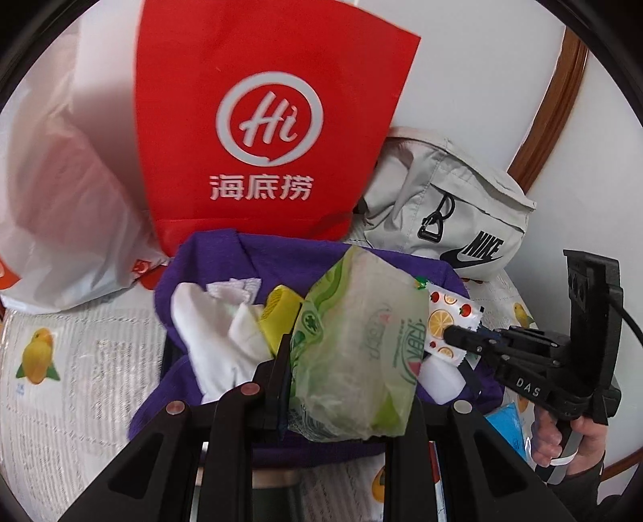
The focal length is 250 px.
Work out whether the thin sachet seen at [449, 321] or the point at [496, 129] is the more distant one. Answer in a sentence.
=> Depth comparison of the thin sachet seen at [449, 321] and the point at [496, 129]: the farther is the point at [496, 129].
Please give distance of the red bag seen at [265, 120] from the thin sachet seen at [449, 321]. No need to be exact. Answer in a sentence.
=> Measured in 3D, the distance from the red bag seen at [265, 120] to the thin sachet seen at [449, 321] is 0.23 meters.
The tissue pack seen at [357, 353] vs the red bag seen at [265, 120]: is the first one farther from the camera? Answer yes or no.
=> no
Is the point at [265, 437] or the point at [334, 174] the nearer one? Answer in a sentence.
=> For the point at [265, 437] versus the point at [334, 174], closer to the camera is the point at [265, 437].
